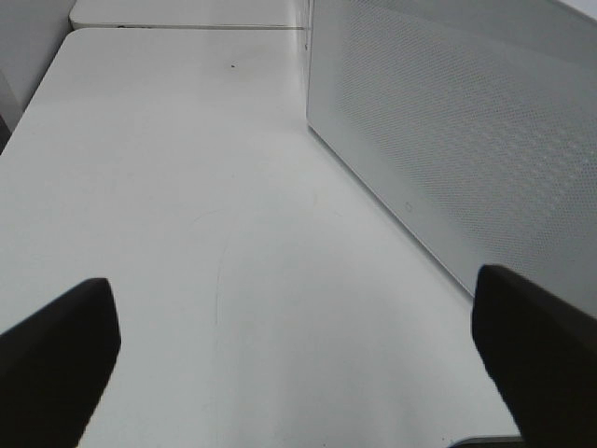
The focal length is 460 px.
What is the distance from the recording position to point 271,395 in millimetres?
345

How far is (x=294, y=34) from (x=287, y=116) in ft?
0.645

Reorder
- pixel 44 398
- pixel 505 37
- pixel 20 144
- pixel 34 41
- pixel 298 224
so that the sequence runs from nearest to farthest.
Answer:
pixel 44 398 < pixel 505 37 < pixel 298 224 < pixel 20 144 < pixel 34 41

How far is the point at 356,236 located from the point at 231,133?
0.203 m

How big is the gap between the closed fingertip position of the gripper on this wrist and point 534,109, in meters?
0.231

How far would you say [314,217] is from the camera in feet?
1.513

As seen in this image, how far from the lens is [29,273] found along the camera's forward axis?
412 millimetres

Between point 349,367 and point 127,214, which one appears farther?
point 127,214

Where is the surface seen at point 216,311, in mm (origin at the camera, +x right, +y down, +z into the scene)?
(-68, 91, 390)

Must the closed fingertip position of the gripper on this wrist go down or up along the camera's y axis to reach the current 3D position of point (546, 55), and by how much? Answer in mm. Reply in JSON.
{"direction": "up", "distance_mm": 114}

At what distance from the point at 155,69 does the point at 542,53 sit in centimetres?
50.3

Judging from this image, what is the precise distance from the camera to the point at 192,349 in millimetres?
367

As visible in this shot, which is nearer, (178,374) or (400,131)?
(178,374)

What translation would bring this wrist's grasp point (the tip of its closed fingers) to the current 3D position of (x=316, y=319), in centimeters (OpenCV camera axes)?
(1.7, 6.6, 26.6)

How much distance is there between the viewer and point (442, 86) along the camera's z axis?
337mm

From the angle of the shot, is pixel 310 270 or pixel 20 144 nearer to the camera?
pixel 310 270

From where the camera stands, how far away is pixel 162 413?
0.336 meters

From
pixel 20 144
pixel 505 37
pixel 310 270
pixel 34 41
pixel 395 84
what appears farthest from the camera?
pixel 34 41

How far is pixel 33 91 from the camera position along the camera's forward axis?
23.72 inches

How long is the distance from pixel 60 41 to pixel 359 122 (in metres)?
0.498

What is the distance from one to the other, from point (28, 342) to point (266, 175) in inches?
16.35

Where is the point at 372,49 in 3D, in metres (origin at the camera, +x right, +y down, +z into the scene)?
(0.064, -0.129, 0.389)

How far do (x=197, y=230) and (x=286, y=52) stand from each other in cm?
33.4

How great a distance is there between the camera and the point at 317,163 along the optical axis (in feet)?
1.679

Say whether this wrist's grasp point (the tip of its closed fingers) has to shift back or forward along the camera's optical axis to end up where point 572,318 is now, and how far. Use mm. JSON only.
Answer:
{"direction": "back", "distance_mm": 30}

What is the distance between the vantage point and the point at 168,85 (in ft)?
1.981

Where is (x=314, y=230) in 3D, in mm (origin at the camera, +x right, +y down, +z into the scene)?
(17, 26, 450)
